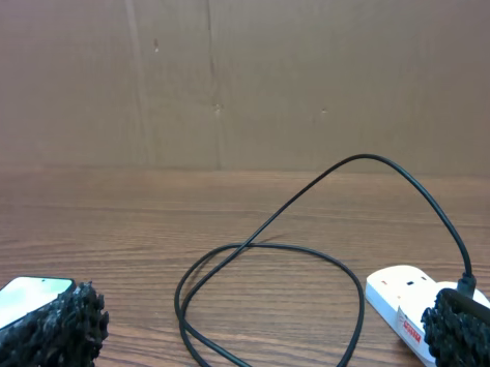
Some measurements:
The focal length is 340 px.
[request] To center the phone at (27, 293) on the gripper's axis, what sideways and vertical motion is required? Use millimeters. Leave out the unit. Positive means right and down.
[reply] (-256, 179)
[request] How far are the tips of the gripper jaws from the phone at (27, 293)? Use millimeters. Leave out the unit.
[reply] 368
